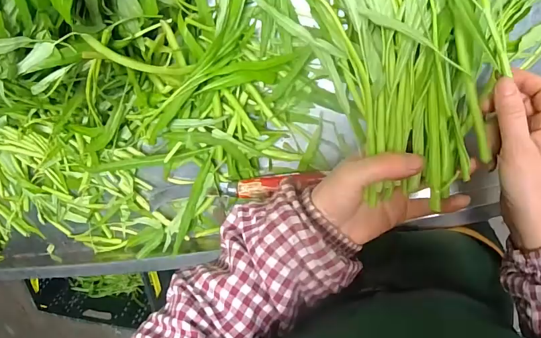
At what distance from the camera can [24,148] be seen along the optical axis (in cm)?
49.1

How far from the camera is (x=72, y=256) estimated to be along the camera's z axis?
57.5 cm

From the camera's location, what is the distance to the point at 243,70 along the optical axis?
37.7 cm

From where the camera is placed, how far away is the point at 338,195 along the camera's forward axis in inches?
11.82

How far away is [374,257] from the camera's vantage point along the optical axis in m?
0.375

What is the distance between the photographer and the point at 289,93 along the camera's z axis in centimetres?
40.2

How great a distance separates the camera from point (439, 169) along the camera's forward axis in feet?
0.968

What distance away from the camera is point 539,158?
9.64 inches

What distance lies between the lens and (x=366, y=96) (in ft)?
1.065
